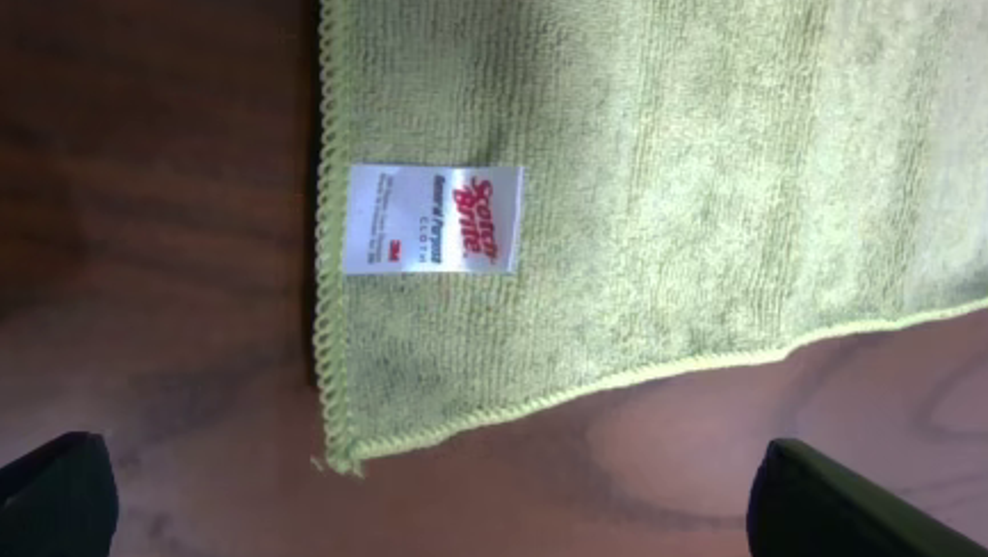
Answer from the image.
For a two-finger grasp, how wide is the small white tag at (432, 213), in meters? A rough figure will do. Use a full sentence.
The true width of the small white tag at (432, 213) is 0.02 metres.
How far are the small white tag at (432, 213) and the green cloth at (726, 7) from each other, in meters? A rough figure will do. Use a full sentence.
The direct distance between the small white tag at (432, 213) and the green cloth at (726, 7) works out to 0.09 metres.
Can you tell me whether the small white tag at (432, 213) or the green cloth at (726, 7) is closer to the camera? Use a full sentence.
Between the small white tag at (432, 213) and the green cloth at (726, 7), the one more in the foreground is the small white tag.
